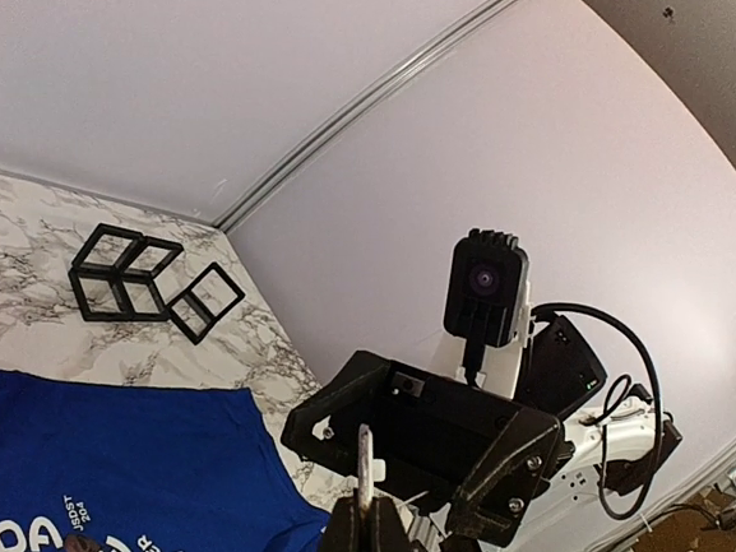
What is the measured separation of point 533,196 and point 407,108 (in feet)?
1.016

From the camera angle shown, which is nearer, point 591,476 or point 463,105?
point 591,476

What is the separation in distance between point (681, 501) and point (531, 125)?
801 millimetres

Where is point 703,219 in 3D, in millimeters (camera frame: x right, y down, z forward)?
(648, -114, 654)

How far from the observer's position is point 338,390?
178mm

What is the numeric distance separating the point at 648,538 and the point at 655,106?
0.858 meters

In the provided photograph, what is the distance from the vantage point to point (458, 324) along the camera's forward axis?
0.217m

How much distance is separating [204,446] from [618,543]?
0.778 m

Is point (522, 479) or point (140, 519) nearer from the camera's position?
point (522, 479)

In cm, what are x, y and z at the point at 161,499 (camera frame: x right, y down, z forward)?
(-19.3, 20.8, 33.3)

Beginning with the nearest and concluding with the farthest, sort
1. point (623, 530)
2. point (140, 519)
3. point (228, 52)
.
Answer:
1. point (140, 519)
2. point (228, 52)
3. point (623, 530)

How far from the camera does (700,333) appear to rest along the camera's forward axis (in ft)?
2.114

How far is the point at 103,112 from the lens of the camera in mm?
485

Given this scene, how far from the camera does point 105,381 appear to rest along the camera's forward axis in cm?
37.5

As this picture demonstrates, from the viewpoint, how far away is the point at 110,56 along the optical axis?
423mm

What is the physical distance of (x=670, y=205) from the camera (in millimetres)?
678

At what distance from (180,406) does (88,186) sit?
1.255 feet

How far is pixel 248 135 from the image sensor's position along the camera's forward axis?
73.8 centimetres

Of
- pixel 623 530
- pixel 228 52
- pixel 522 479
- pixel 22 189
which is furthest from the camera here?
pixel 623 530

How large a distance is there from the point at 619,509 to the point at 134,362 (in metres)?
0.843

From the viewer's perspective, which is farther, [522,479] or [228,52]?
[228,52]

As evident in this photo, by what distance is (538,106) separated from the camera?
762 millimetres

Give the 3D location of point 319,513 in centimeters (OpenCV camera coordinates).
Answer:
(-6.1, 30.3, 49.1)
